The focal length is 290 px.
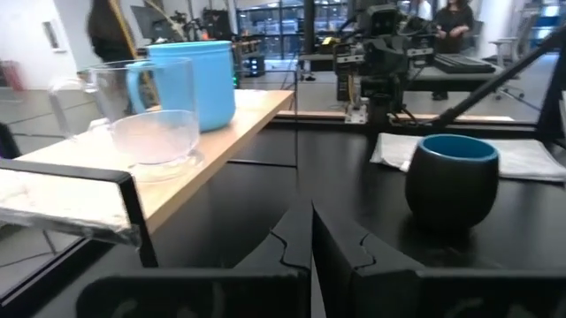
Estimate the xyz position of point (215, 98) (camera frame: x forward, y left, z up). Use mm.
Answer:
(311, 76, 69)

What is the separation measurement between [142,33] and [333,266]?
501.7 cm

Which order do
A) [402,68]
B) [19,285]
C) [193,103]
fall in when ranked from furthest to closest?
1. [402,68]
2. [19,285]
3. [193,103]

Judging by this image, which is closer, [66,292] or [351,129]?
[66,292]

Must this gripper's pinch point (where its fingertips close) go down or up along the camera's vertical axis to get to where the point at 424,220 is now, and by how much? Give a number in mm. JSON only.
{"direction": "down", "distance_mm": 58}

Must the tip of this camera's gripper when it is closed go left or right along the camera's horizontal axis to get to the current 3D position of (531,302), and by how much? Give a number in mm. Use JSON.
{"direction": "right", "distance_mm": 22}

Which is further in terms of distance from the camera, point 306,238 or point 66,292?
point 66,292

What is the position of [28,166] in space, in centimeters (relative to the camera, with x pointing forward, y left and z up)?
(17.7, 16.1, -0.3)

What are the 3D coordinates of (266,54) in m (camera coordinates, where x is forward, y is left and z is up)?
(5.264, 0.344, 1.983)

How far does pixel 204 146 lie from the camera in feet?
0.956

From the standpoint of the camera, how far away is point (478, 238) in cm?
35.9

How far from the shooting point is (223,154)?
0.277 m

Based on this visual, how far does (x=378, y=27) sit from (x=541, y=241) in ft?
1.330

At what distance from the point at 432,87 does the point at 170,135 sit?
1118mm

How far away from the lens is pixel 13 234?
5.890ft

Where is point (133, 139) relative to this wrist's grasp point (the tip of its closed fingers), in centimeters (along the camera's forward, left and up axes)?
(10.0, 12.1, 3.6)

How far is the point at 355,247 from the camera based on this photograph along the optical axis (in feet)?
0.219

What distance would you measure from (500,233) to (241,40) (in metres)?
5.481

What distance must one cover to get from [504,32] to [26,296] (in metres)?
5.749

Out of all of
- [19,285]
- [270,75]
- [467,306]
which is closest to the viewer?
[467,306]

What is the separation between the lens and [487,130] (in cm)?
66.8

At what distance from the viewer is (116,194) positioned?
0.570ft

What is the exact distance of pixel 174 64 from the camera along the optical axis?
0.210 metres

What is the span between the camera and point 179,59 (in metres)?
0.230

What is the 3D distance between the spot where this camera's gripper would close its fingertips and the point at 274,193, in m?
0.379

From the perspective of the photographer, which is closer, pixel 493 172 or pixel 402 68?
pixel 493 172

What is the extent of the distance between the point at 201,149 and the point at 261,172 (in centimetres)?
28.2
